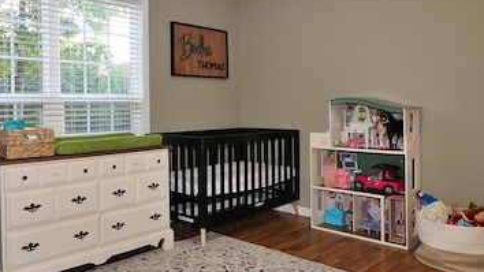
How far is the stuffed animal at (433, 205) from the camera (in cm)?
272.7
